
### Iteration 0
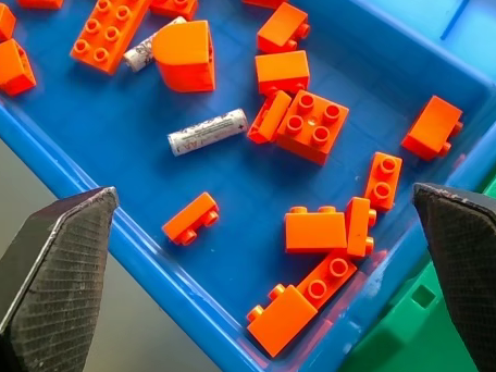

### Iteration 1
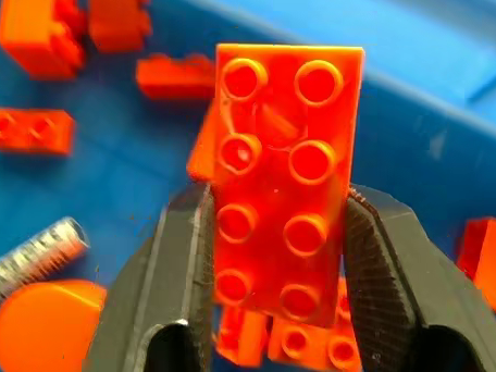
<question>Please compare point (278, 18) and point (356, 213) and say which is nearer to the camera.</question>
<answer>Point (356, 213).</answer>
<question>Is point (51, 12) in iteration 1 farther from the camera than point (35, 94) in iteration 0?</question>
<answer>No.</answer>
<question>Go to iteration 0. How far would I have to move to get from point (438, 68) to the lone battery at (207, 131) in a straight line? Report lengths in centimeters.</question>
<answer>14.3 cm.</answer>
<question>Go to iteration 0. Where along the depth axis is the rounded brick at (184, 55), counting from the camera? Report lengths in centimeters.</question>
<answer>23.9 cm.</answer>
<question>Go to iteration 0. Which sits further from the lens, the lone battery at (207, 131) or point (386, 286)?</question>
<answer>The lone battery at (207, 131).</answer>
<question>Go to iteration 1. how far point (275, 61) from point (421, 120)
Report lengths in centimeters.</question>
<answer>11.3 cm.</answer>
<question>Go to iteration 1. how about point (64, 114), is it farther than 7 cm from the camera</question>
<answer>Yes.</answer>
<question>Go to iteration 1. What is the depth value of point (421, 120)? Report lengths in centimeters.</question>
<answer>18.1 cm.</answer>
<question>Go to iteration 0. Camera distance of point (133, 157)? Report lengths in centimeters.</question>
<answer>25.2 cm.</answer>
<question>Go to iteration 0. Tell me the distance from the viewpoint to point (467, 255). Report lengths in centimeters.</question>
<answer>8.2 cm.</answer>
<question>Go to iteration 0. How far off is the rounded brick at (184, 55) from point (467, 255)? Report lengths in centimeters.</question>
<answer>19.5 cm.</answer>
